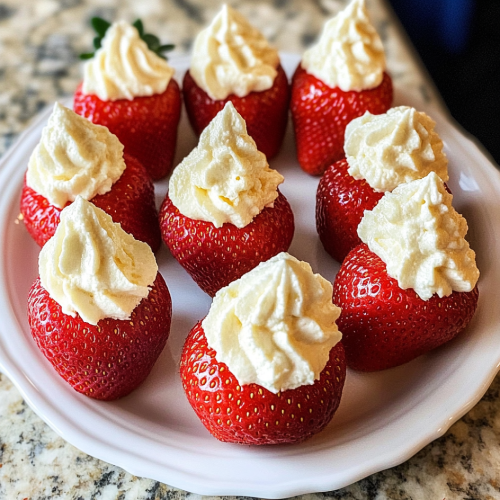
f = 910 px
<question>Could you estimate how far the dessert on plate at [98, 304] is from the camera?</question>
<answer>about 24.8 centimeters</answer>
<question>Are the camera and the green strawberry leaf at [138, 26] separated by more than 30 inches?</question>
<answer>nope</answer>
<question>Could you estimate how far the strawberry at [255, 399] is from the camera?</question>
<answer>about 24.0 centimeters</answer>
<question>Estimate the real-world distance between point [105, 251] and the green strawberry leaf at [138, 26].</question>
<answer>about 12.1 centimeters</answer>
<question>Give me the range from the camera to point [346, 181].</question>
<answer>about 29.8 centimeters</answer>
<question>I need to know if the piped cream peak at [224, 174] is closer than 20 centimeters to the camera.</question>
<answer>nope</answer>
